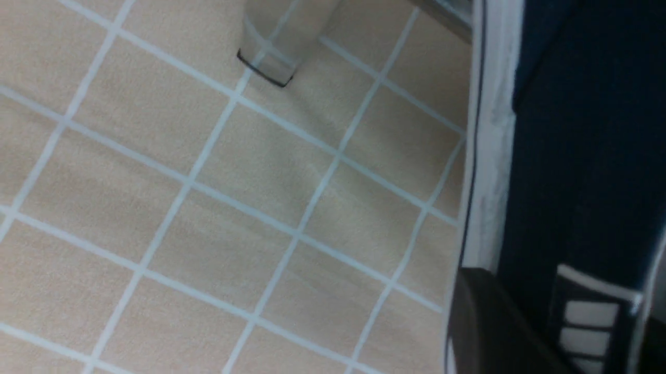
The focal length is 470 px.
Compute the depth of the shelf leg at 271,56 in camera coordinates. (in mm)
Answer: 187
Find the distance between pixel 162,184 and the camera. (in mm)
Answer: 183
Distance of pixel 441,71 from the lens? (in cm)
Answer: 21.2
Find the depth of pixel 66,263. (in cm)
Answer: 17.5
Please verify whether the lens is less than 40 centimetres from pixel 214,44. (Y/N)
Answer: Y
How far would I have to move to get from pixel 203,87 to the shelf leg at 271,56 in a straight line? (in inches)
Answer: 1.2
